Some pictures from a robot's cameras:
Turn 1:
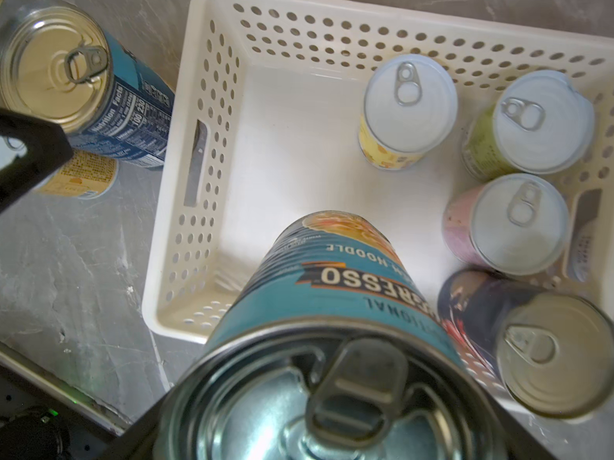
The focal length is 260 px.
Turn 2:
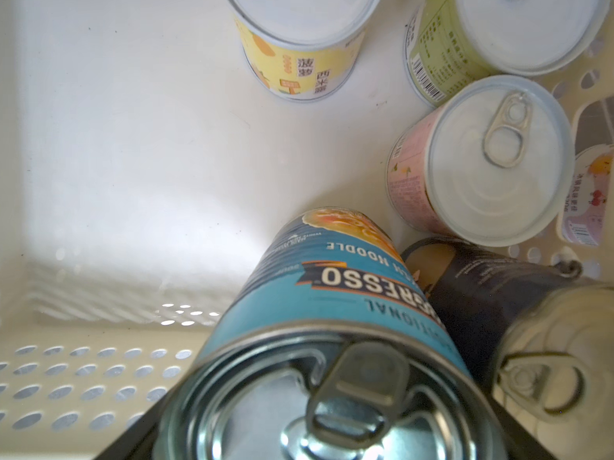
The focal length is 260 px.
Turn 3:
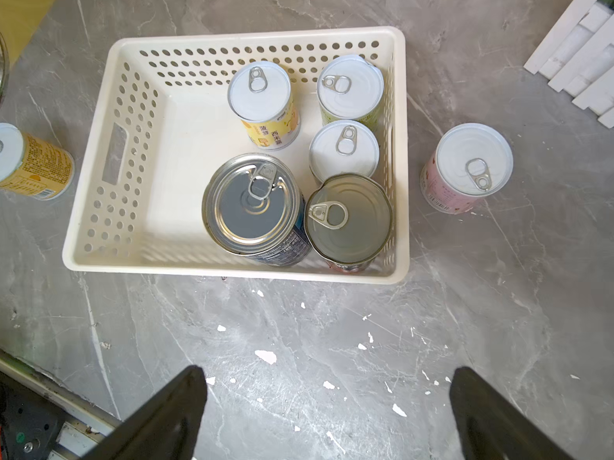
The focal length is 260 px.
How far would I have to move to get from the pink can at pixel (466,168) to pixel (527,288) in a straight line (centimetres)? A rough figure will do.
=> 15 centimetres.
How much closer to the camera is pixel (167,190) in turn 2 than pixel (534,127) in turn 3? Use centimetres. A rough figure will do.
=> 14 centimetres.
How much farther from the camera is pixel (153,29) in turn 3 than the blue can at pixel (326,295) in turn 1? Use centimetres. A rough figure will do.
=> 36 centimetres.
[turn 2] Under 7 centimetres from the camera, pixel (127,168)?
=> Nope.
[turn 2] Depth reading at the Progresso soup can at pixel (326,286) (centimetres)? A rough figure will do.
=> 7 centimetres.
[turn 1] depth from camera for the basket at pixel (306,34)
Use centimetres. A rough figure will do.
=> 22 centimetres.
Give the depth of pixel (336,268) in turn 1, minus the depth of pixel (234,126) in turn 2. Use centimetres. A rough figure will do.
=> -9 centimetres.
